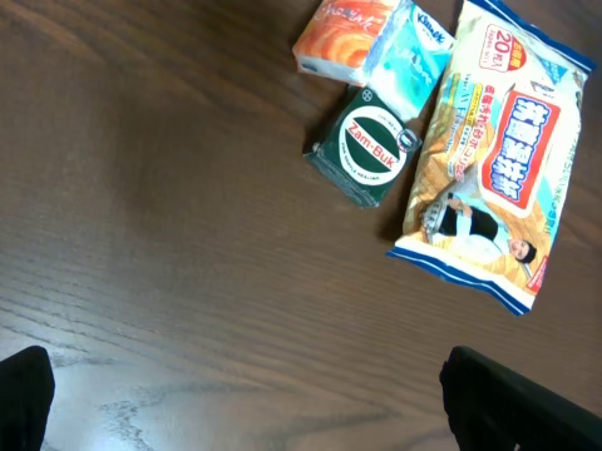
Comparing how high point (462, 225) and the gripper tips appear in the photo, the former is higher.
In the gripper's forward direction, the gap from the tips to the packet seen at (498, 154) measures 22.3 centimetres.
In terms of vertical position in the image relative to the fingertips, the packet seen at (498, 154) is further up.
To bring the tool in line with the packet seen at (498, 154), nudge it right.
